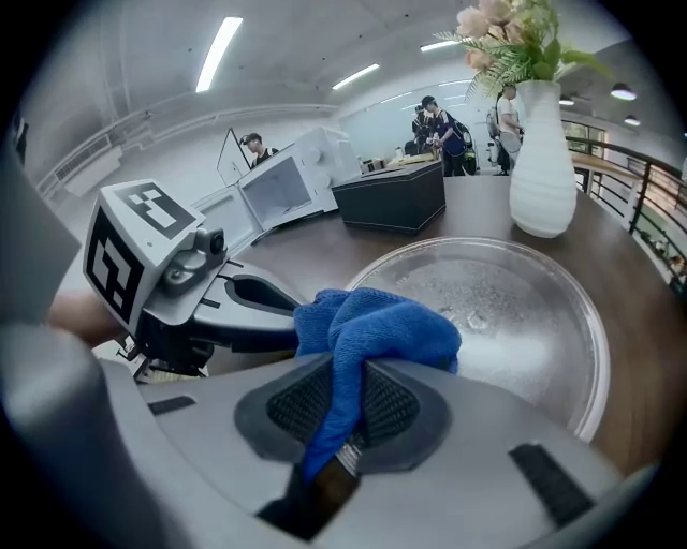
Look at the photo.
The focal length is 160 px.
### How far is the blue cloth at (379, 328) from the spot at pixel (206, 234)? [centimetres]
That's roughly 14.7 centimeters.

